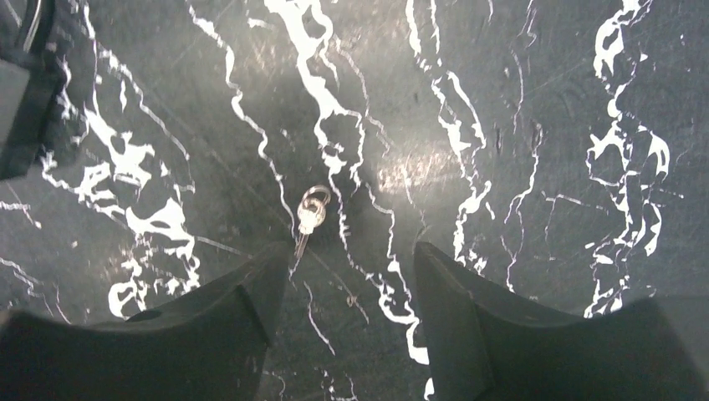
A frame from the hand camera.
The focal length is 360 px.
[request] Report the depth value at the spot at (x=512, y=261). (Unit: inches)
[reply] approx. 8.6 inches
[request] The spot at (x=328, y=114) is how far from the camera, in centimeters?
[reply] approx. 17.8 centimeters
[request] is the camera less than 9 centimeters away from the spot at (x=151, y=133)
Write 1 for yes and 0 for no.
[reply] 0
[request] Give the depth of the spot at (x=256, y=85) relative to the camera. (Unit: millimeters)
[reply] approx. 169 millimeters
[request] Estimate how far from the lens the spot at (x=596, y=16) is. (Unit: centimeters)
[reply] approx. 18.1 centimeters
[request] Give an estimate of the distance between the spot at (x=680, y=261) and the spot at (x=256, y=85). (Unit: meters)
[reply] approx. 0.287 meters
